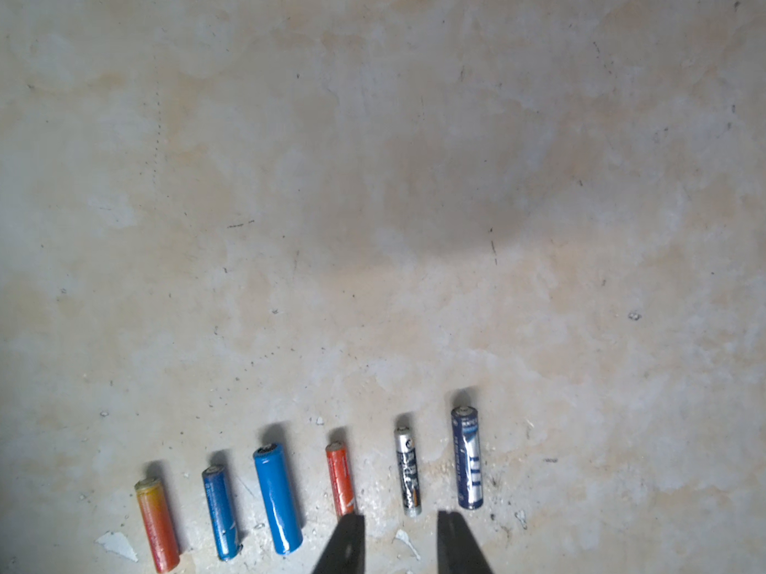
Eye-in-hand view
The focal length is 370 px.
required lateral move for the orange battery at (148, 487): left
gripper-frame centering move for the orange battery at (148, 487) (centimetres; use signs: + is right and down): [-11.2, 5.4]
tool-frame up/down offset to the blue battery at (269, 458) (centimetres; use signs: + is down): 4.4
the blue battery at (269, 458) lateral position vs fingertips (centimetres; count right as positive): -5.5
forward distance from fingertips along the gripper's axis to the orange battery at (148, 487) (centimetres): 6.1
